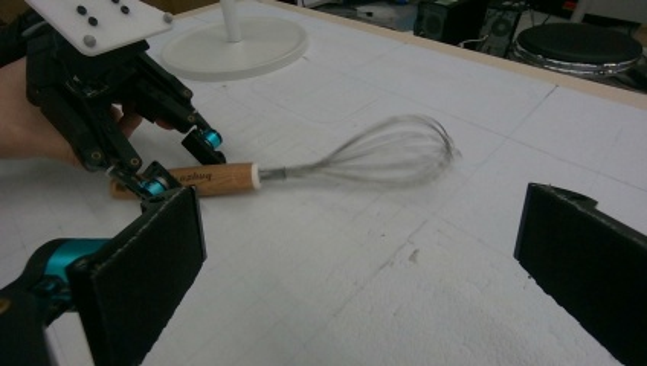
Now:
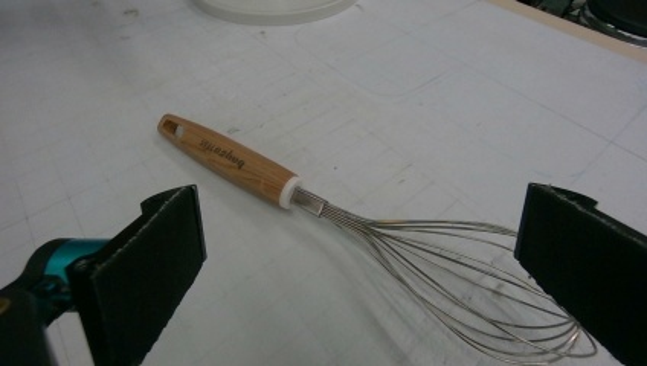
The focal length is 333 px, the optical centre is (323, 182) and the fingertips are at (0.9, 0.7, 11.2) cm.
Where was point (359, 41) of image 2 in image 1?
[305, 85]
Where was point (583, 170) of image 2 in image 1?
[484, 160]
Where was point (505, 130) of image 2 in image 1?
[423, 137]
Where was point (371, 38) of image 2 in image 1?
[315, 81]
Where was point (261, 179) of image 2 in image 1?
[231, 177]
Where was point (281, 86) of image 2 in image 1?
[240, 124]
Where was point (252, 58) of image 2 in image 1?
[215, 106]
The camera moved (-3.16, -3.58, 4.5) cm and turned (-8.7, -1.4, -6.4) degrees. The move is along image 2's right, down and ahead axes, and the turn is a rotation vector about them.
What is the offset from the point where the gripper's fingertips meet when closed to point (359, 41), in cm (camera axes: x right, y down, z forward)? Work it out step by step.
In image 1: (305, 85)
Lens distortion: small
Corrected for the turn = (305, 85) rotated by (8.7, 1.4, 6.4) degrees = (327, 26)
Disparity in x = 327 - 359 = -32 px
Pixels from centre = 327 - 323 = 4 px
Depth = (focal length * move right - pixels from centre * move ahead) / disparity = (333 * (-3.16) - 4 * 4.5) / (-32) = (-1052.28 - 18) / (-32) = -1070.28 / (-32) = 33.4 cm
Right of the camera = (x - centre x) * depth / focal length = (359 - 323) * 33.4 / 333 = 3.6 cm
Down from the camera = (y - centre y) * depth / focal length = (41 - 182) * 33.4 / 333 = -14.1 cm
Offset = (right, down, depth) - fingertips = (3.6, -14.1, 33.4) - (0.9, 0.7, 11.2) = (2.7, -14.8, 22.2) cm
If I closed now, would that point be between the fingertips? no
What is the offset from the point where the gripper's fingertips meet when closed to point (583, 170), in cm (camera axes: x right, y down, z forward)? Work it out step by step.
In image 1: (484, 160)
Lens distortion: small
Corrected for the turn = (484, 160) rotated by (8.7, 1.4, 6.4) degrees = (502, 127)
Disparity in x = 502 - 583 = -81 px
Pixels from centre = 502 - 323 = 179 px
Depth = (focal length * move right - pixels from centre * move ahead) / disparity = (333 * (-3.16) - 179 * 4.5) / (-81) = (-1052.28 - 805.5) / (-81) = -1857.78 / (-81) = 22.9 cm
Right of the camera ≈ 18.1 cm
Down from the camera ≈ -0.9 cm
Offset = (right, down, depth) - fingertips = (18.1, -0.9, 22.9) - (0.9, 0.7, 11.2) = (17.2, -1.6, 11.7) cm
If I closed now, would that point be between the fingertips? no
